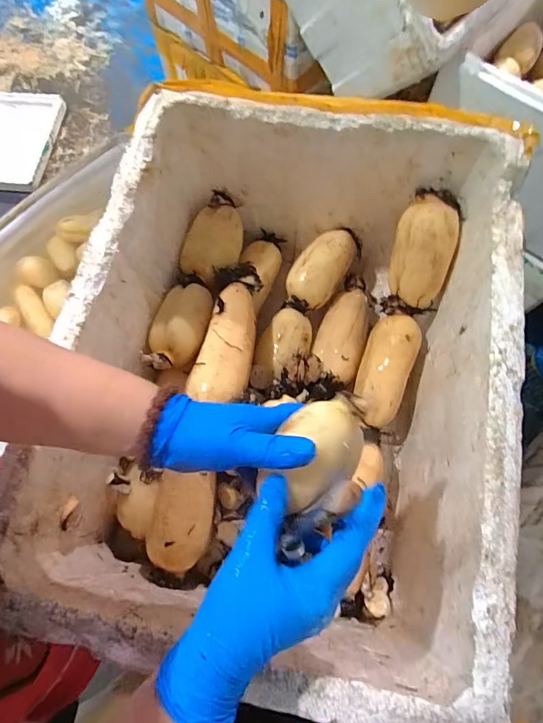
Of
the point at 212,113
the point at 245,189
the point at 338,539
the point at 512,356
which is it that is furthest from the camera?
the point at 245,189

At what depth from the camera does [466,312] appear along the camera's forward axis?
0.494 meters

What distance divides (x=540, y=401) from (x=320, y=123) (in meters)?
1.140

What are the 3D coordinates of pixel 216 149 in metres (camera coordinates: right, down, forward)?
(-0.076, -0.288, 0.581)

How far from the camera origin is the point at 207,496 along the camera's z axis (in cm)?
50.2

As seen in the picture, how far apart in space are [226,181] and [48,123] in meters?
1.733

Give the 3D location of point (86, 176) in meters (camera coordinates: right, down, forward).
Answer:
(-0.477, -0.476, 1.087)

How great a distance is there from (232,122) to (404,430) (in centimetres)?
49.1

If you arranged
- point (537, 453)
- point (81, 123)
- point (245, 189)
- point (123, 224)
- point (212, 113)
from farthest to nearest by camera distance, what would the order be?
point (81, 123), point (537, 453), point (245, 189), point (212, 113), point (123, 224)

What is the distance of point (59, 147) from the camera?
1768 mm

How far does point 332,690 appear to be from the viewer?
317 millimetres

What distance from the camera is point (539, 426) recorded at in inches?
50.84

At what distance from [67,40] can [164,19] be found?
1.082 m

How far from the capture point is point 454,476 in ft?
1.436

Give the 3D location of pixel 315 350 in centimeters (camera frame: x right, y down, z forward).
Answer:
(6.6, -1.6, 64.7)

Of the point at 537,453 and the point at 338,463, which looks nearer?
the point at 338,463

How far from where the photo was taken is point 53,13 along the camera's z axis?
2.140m

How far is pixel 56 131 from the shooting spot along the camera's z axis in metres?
1.794

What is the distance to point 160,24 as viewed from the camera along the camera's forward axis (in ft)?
4.363

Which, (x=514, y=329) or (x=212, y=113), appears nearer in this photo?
(x=514, y=329)

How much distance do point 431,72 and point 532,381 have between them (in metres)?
0.911

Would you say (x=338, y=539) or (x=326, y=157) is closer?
(x=338, y=539)

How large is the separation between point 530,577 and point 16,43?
2768 mm
